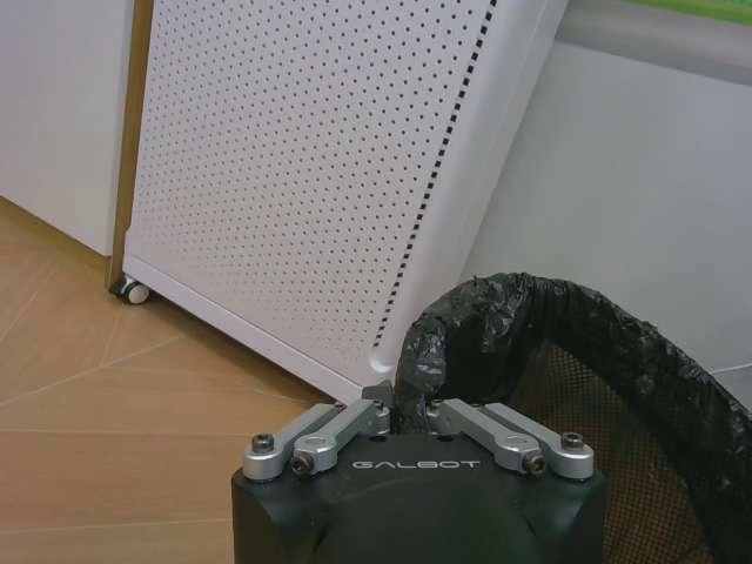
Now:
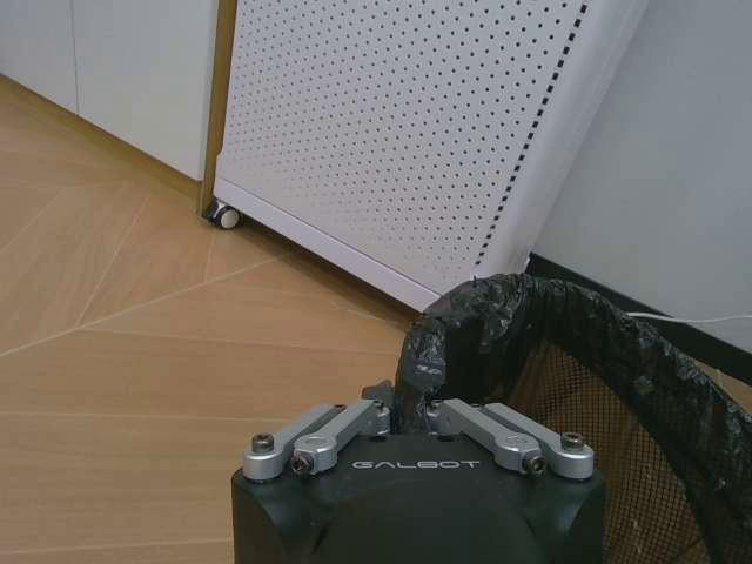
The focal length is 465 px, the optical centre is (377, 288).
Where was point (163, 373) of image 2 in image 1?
[36, 474]
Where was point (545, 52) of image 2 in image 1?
[423, 153]
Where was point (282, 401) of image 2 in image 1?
[168, 497]
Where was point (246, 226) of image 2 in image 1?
[156, 301]
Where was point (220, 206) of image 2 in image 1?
[128, 281]
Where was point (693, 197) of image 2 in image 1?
[586, 269]
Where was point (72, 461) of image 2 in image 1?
out of view
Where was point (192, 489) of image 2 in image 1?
out of view
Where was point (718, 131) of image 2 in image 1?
[601, 210]
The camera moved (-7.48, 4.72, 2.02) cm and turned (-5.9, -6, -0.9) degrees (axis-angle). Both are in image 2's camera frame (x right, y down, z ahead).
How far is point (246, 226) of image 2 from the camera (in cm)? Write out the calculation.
Match in image 1: (156, 301)
Lens distortion: small
Without the rotation = (156, 301) rotated by (5.9, 6, 0.9) degrees = (213, 251)
Shift in x = 213 - 246 = -33 px
Pixels from centre = 213 - 377 = -164 px
Depth = (focal length · move right - pixels from centre · move ahead) / shift = (465 · (-7.48) - (-164) · 2.02) / (-33) = (-3478.2 - (-331.28)) / (-33) = -3146.92 / (-33) = 95.4 cm
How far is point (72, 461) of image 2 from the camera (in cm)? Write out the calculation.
Match in image 1: out of view, so can't triangulate
Depth ≈ 43.3 cm
